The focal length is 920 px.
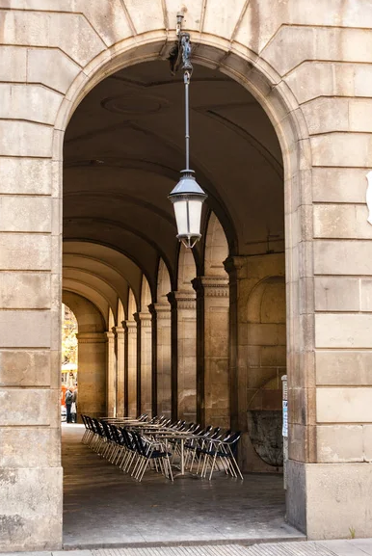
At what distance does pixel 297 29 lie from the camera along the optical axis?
979 centimetres

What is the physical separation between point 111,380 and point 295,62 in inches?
1169

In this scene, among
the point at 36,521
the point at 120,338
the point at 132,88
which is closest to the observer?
the point at 36,521

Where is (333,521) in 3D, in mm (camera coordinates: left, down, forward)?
(-1469, 2422, 9174)

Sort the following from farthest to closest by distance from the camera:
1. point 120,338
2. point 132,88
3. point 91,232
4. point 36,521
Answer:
1. point 120,338
2. point 91,232
3. point 132,88
4. point 36,521

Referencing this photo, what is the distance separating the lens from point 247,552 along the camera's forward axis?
8.53m

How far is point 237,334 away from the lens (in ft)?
54.1

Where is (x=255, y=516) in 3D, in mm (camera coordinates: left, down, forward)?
(-789, 2687, 10424)

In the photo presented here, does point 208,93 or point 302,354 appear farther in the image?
point 208,93

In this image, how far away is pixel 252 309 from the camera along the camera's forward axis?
16.5m

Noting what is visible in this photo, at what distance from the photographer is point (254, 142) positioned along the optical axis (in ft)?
50.0

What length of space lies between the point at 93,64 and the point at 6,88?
2.99ft

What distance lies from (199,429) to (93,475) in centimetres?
379

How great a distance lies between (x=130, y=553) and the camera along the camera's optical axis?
27.7 feet

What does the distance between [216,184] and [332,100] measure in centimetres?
696

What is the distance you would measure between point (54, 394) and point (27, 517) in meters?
1.17

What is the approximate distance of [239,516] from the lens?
1046 centimetres

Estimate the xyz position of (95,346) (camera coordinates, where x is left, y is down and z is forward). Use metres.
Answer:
(3.86, 2.93, 39.59)

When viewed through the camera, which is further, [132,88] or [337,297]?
[132,88]

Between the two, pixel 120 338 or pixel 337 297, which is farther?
pixel 120 338

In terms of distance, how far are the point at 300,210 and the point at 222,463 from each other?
7.81 m

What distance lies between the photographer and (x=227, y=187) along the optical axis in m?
16.6

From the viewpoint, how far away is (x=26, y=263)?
896 cm
